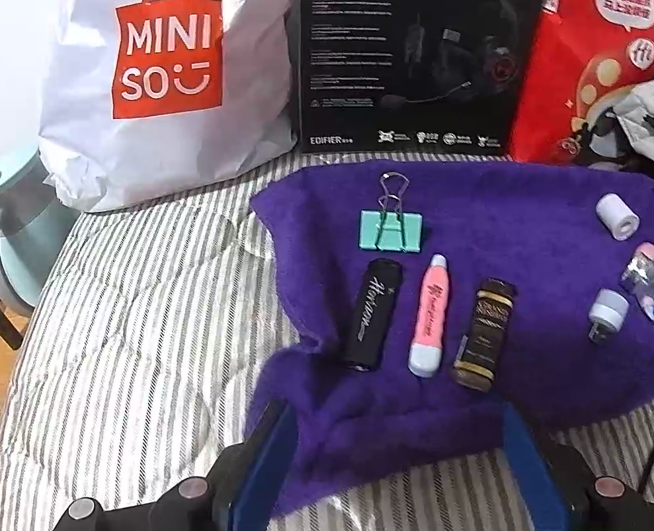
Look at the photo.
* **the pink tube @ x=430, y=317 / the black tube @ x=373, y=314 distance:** 3.3 centimetres
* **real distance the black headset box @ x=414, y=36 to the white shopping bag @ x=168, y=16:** 19.9 centimetres
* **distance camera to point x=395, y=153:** 38.8 centimetres
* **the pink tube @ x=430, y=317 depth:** 22.7 centimetres
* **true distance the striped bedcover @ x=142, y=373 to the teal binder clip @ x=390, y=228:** 19.0 centimetres
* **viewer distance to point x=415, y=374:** 21.0 centimetres
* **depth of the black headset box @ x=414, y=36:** 30.4 centimetres
